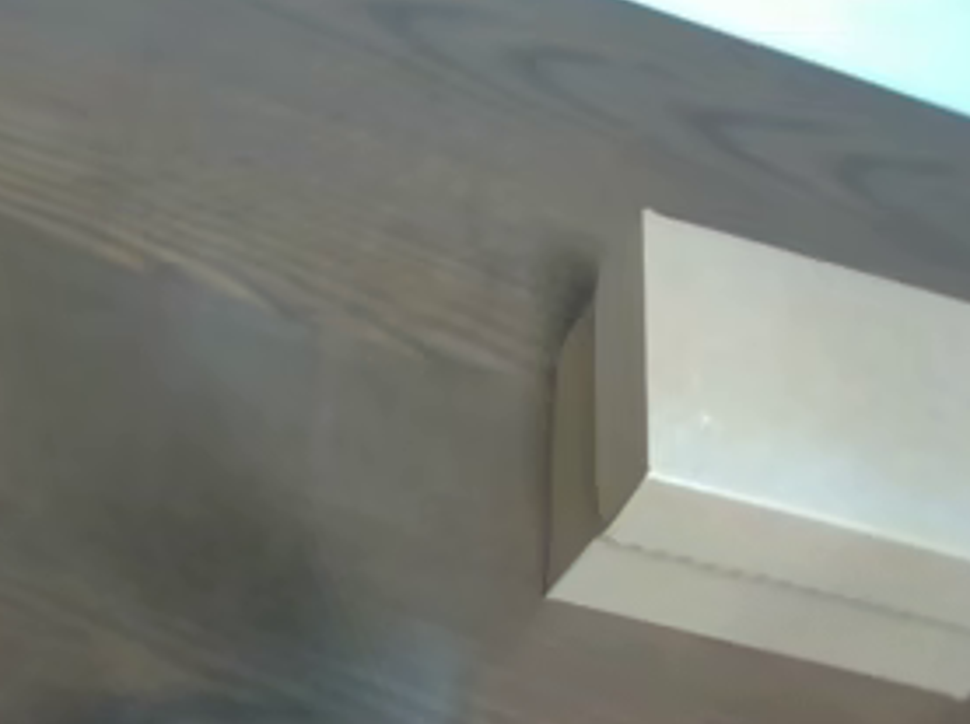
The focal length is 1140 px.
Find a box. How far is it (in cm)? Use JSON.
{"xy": [838, 494], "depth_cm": 40.1}
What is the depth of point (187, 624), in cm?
43.4
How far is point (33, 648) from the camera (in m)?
0.416
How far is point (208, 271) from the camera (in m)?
0.532
